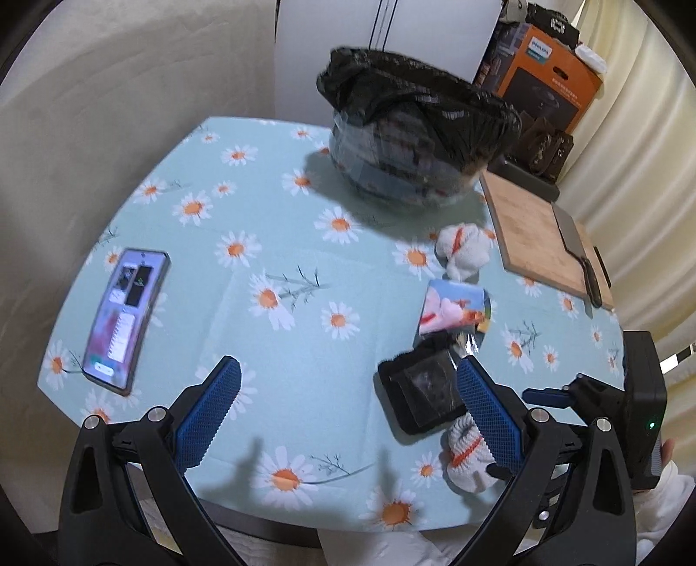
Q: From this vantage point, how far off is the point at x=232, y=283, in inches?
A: 10.5 inches
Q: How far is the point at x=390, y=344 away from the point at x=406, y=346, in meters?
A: 0.017 meters
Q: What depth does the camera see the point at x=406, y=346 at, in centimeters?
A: 26.5 centimeters
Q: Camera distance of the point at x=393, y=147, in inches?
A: 10.4 inches
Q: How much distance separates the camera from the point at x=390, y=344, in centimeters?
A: 26.4 centimeters
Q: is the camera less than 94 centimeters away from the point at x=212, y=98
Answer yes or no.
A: Yes
